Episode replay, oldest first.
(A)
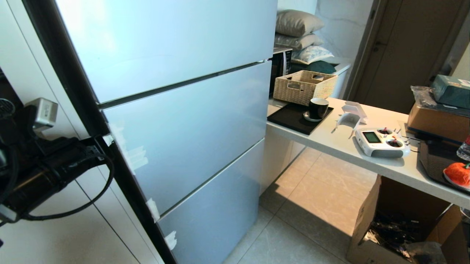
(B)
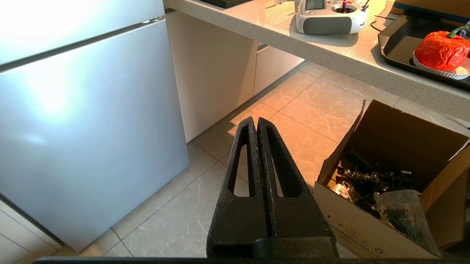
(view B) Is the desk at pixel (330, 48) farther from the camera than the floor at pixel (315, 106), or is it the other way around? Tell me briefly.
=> Probably the floor.
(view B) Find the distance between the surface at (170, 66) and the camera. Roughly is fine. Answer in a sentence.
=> Its depth is about 83 cm.
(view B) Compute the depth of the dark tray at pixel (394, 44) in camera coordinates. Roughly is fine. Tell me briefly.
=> Maybe 50 cm.
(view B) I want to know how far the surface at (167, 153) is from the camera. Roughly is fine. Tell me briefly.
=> About 103 cm.
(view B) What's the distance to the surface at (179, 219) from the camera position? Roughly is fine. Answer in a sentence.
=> The camera is 104 cm from the surface at (179, 219).
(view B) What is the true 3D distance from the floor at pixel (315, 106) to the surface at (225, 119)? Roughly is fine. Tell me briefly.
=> Around 60 cm, point to point.
